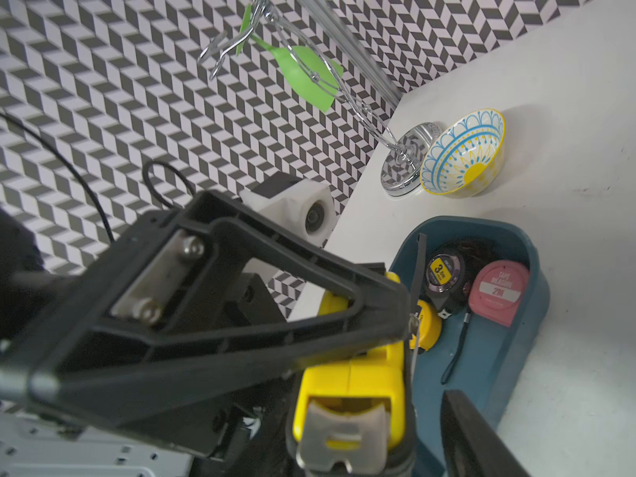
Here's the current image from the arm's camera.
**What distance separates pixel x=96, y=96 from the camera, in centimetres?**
48.5 centimetres

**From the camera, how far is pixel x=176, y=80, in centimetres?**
51.6 centimetres

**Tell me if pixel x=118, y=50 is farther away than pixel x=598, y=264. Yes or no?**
yes

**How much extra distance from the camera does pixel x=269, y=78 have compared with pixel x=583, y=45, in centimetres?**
26.8 centimetres

